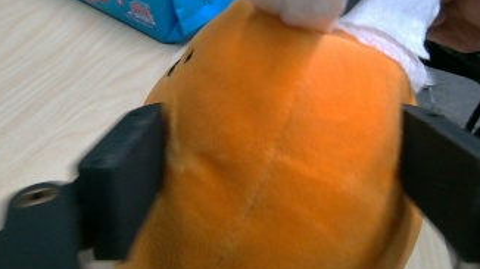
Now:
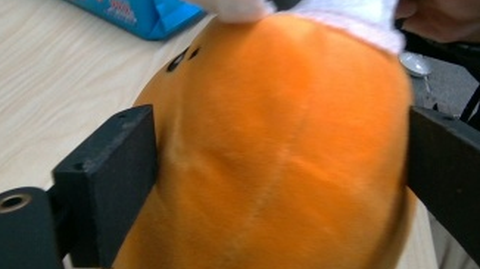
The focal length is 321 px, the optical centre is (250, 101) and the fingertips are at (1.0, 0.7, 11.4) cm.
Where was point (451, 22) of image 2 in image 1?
[476, 32]
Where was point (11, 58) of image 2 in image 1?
[35, 57]
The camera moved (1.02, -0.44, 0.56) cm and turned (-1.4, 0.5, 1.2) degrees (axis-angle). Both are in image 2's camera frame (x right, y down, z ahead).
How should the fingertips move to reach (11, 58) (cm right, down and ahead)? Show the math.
Same point in image 1: (35, 57)
Lens distortion: small
With the camera's turn undone = (35, 57) rotated by (1.4, -0.5, -1.2) degrees = (29, 53)
Parallax in x = 29 − 11 = 18 px
Pixels from centre = 29 − 250 = -221 px
Depth = (focal length × move right − pixels from centre × move ahead) ÷ parallax = (321 × 1.02 − (-221) × 0.56) ÷ 18 = (327.42 − (-123.76)) ÷ 18 = 451.18 ÷ 18 = 25.1 cm
Right of the camera ≈ -18.9 cm
Down from the camera ≈ -3.5 cm
From the fingertips = (right, down, depth) − fingertips = (-18.9, -3.5, 25.1) − (1.0, 0.7, 11.4) = (-19.9, -4.2, 13.7) cm
Between the fingers? no
